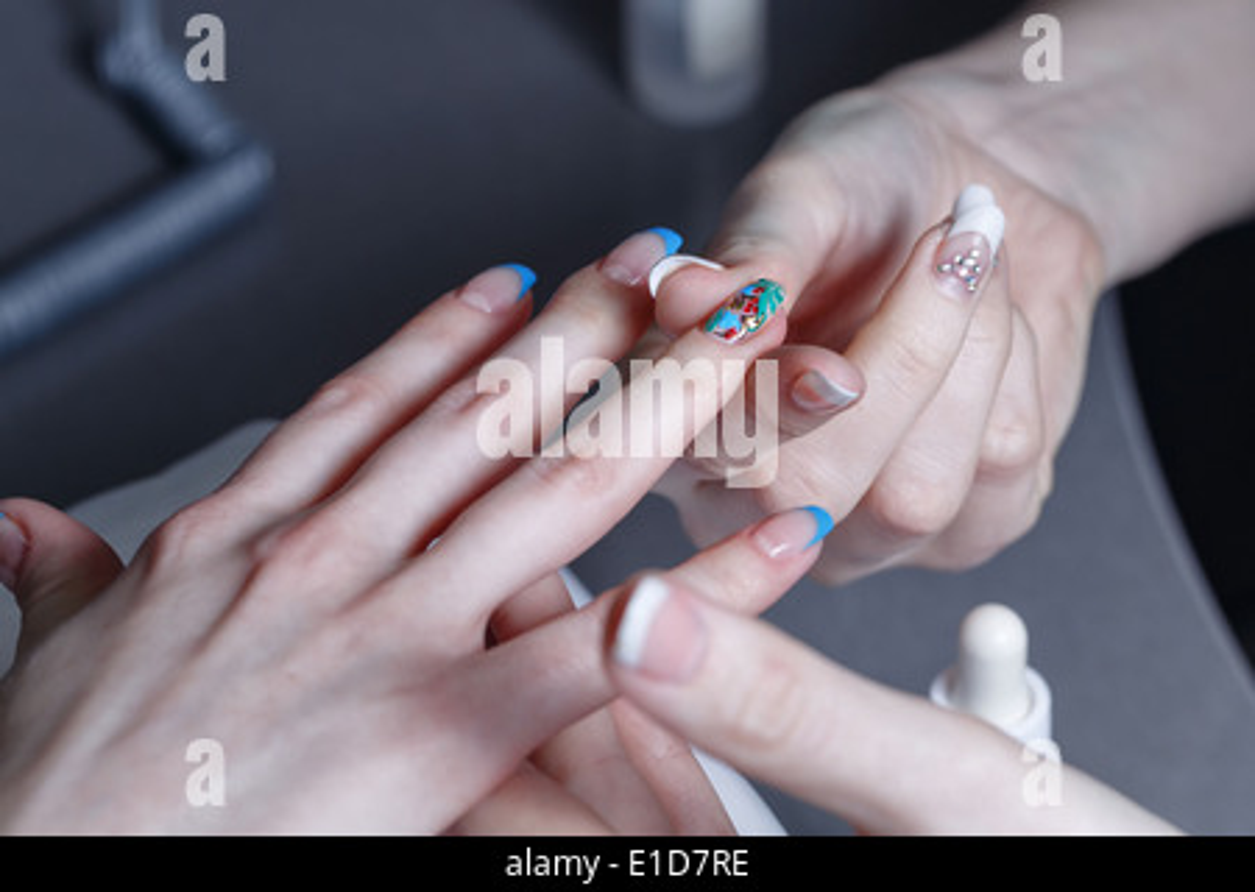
What's the grasp width for the white bottle cap? Answer: About 1.6cm.
